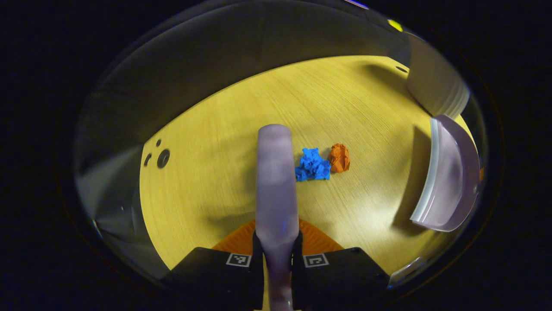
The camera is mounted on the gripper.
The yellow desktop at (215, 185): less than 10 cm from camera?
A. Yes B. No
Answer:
B.
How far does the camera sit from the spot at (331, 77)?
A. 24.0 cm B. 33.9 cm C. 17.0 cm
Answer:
A.
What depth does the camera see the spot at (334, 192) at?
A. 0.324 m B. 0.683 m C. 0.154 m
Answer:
C.
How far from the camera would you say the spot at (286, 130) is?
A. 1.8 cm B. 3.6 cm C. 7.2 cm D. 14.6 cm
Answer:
D.
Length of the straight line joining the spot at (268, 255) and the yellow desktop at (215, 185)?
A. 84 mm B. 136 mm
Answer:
B.
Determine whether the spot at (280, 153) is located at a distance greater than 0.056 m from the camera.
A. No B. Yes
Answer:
B.
